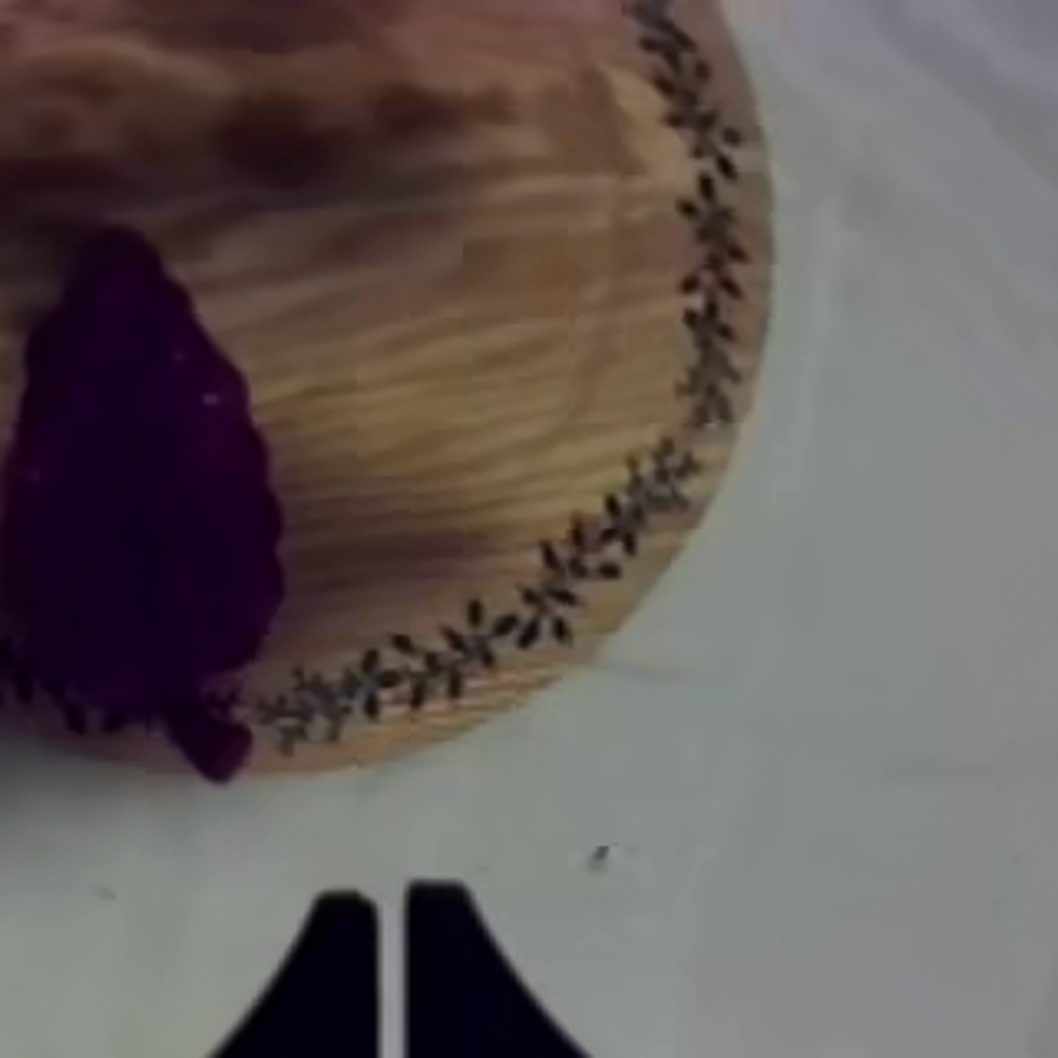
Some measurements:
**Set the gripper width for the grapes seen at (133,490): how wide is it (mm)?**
64 millimeters

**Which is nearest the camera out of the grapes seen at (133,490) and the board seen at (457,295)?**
the grapes

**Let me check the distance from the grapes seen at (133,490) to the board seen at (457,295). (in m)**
0.11 meters

